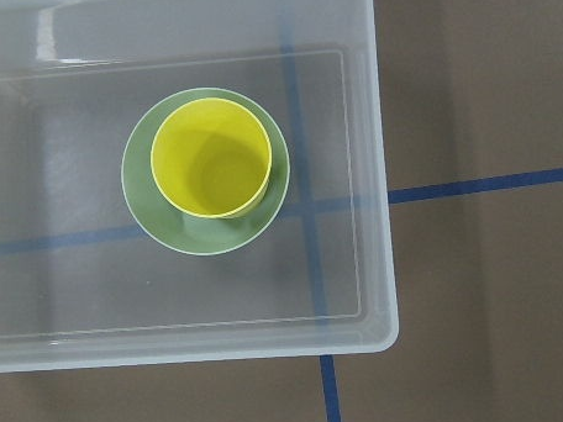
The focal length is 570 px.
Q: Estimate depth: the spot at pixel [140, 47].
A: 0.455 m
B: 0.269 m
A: A
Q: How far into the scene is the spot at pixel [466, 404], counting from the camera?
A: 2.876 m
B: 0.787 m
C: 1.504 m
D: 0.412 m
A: D
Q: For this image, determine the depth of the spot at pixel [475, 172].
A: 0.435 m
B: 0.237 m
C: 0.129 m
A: A
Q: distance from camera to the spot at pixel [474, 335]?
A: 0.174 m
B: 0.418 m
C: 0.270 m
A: B
